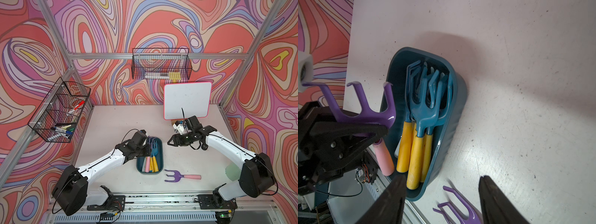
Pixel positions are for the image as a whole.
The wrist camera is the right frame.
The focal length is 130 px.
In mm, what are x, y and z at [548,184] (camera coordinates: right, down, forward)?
(136, 90, 170)

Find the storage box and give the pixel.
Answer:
(455, 124)

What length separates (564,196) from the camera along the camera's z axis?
0.530 feet

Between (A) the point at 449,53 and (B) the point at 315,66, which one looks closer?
(A) the point at 449,53

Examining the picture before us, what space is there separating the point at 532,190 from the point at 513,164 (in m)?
0.038

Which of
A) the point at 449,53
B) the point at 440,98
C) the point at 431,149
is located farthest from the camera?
the point at 431,149

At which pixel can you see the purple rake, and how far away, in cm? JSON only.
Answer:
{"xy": [365, 116], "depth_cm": 17.7}

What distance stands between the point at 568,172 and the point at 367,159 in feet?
1.663

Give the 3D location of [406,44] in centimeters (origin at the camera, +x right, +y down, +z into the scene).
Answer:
(-10.2, -15.7, 31.2)

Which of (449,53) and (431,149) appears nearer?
(449,53)

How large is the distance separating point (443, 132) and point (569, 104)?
0.163m

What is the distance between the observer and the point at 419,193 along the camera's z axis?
22.7cm

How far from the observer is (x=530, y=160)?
17.9 centimetres

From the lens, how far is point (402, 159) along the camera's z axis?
0.850 feet

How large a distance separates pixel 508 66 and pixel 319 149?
10.75 inches

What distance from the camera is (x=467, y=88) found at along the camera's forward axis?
0.226 meters

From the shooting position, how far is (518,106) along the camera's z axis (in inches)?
7.26

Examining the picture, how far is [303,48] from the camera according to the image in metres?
0.444

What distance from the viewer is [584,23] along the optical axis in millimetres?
146
